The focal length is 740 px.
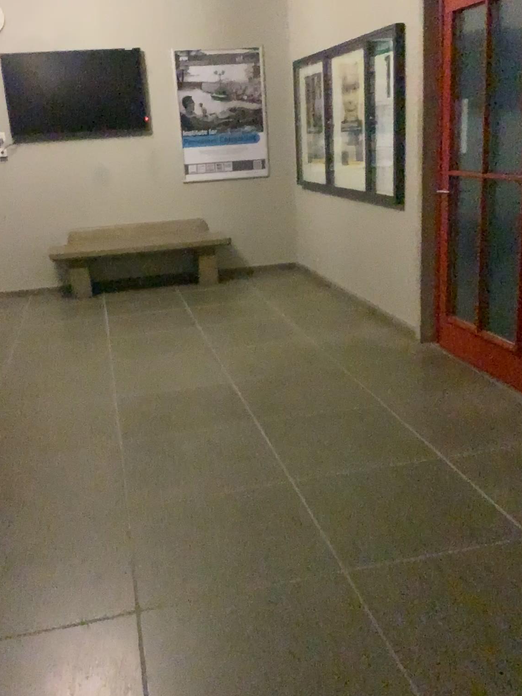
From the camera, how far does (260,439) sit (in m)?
3.54

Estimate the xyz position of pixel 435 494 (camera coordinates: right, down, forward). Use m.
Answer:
(0.69, 0.58, 2.92)

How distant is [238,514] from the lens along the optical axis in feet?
9.39

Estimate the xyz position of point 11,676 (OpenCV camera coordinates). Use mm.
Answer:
(-704, 929, 2078)

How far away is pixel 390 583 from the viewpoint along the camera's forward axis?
237cm

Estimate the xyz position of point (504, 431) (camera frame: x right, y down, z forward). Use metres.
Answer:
(1.13, 0.39, 3.42)

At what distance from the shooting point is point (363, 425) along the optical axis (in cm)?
361

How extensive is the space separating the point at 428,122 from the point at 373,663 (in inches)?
134

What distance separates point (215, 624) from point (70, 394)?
237 centimetres

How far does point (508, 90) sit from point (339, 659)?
2.87 metres

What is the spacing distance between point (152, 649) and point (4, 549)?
865 mm

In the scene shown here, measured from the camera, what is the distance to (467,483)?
298 centimetres

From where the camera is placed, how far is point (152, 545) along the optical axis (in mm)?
2684

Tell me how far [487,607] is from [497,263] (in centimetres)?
223

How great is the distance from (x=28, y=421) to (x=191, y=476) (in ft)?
3.95

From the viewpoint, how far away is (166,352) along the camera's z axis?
4.94m

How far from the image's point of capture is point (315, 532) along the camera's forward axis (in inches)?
107

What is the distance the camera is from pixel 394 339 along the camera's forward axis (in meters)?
4.93
